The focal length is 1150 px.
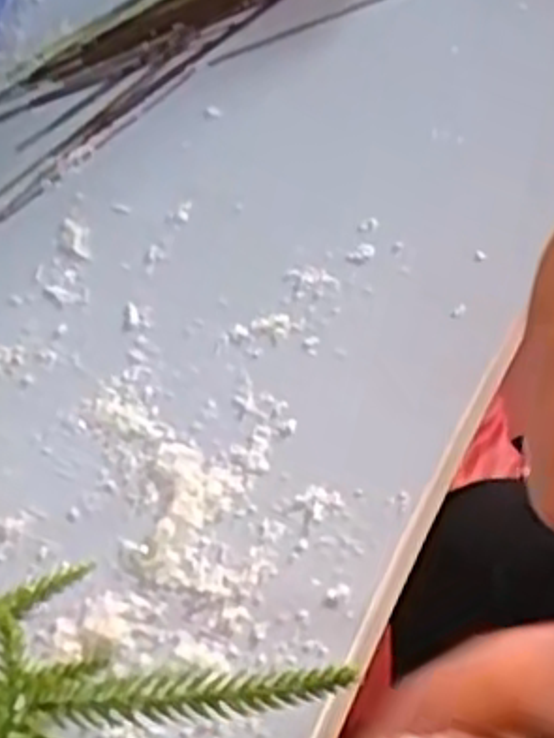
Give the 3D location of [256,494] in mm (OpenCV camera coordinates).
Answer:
(-5, 33, 303)

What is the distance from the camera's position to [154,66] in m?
0.417

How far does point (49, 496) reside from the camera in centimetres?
31.7

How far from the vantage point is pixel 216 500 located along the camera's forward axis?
303mm

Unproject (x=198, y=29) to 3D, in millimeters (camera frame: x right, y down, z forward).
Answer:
(-27, -121, 422)

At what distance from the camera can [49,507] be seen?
1.033ft

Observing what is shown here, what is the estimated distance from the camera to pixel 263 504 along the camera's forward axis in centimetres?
30.0

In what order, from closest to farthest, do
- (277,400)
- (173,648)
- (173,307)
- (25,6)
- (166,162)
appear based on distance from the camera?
(173,648) < (277,400) < (173,307) < (166,162) < (25,6)

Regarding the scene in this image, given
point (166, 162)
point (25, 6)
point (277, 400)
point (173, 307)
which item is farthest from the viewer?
point (25, 6)

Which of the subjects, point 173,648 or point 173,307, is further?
point 173,307

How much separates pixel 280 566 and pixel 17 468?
8.3 cm

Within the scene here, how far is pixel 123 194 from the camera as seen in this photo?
1.251ft

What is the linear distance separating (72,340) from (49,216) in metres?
0.053

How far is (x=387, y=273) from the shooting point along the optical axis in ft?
1.106

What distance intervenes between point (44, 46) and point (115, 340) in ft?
0.476

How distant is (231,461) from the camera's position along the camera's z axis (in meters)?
0.311

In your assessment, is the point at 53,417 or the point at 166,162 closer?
the point at 53,417

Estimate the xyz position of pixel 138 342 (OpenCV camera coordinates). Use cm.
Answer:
(-4.0, -0.7, 34.3)

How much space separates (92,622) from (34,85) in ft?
0.691

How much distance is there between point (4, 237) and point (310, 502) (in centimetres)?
14.7

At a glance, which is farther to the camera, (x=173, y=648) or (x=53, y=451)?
(x=53, y=451)

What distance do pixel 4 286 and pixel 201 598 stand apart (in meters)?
0.131

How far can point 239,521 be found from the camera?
0.299 metres
